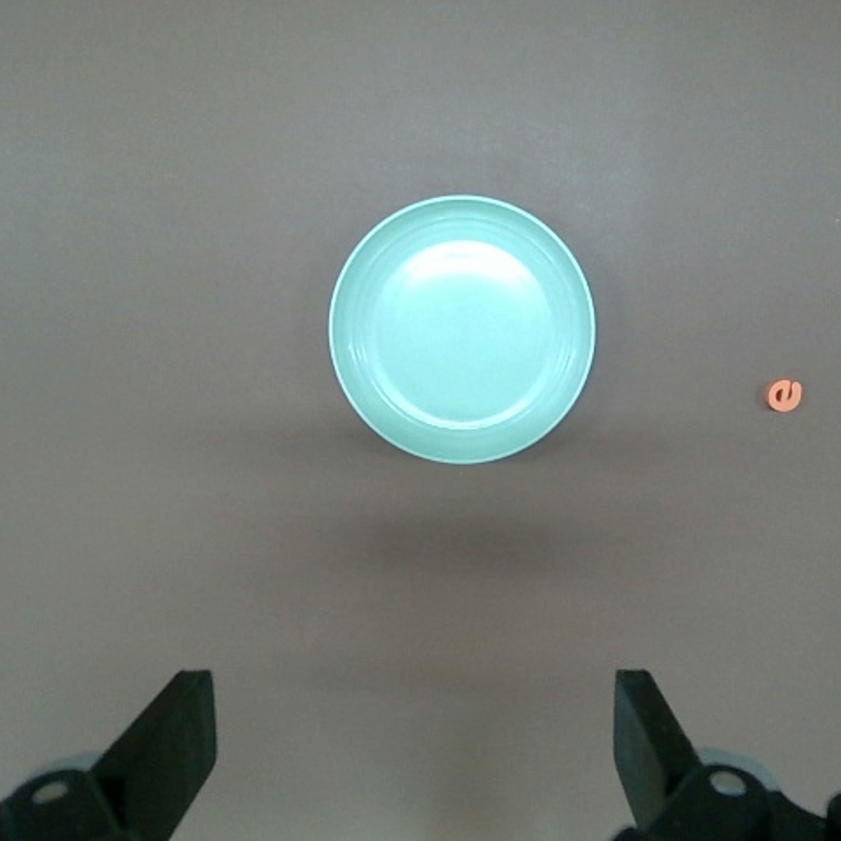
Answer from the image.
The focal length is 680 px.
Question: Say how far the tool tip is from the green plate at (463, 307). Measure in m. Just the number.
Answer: 0.387

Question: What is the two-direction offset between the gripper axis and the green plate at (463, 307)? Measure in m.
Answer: 0.013 to the right, 0.123 up

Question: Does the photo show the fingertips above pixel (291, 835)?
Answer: yes

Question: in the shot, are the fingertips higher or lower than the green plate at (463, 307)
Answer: lower

